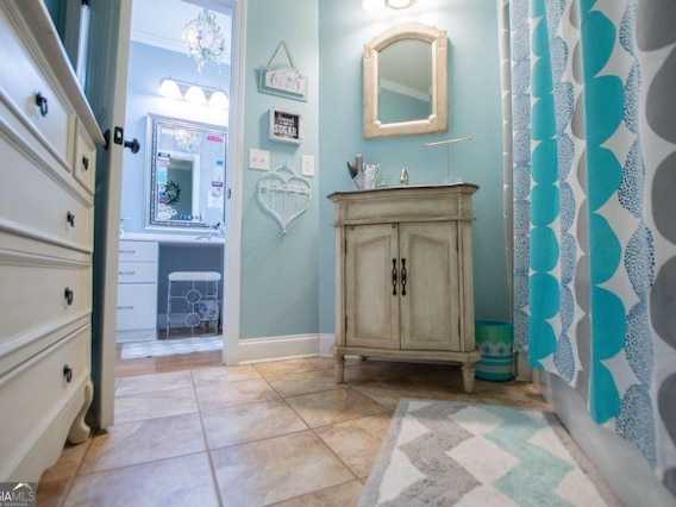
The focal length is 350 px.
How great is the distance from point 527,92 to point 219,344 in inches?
97.8

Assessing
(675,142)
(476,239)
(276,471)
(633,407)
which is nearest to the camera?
(675,142)

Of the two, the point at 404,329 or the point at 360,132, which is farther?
the point at 360,132

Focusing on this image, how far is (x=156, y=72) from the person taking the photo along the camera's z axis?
3.42 metres

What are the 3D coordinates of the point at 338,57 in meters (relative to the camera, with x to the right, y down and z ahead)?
(0.00, -1.24, 2.21)

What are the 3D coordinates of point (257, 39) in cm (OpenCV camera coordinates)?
(-49, -130, 213)

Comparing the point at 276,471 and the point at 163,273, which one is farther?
the point at 163,273

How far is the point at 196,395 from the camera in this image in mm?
1481

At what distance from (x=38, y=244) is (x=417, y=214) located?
4.22ft

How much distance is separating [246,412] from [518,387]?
3.86 ft

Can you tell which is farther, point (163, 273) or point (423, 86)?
point (163, 273)

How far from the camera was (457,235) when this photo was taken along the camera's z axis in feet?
4.95

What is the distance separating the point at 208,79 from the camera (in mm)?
3612

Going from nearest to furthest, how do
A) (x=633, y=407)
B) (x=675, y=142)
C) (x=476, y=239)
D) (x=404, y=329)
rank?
(x=675, y=142) → (x=633, y=407) → (x=404, y=329) → (x=476, y=239)

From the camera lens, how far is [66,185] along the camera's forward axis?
82 cm

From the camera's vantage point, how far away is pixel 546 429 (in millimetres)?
1111

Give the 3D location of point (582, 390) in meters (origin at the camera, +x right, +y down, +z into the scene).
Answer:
(0.62, 0.35, 0.87)

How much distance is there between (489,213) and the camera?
6.24ft

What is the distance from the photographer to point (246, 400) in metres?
1.41

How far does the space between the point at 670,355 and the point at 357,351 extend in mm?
1199

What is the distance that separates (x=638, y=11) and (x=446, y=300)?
1110 mm

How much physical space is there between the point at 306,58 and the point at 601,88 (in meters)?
1.94

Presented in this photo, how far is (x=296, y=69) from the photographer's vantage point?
2.20 metres
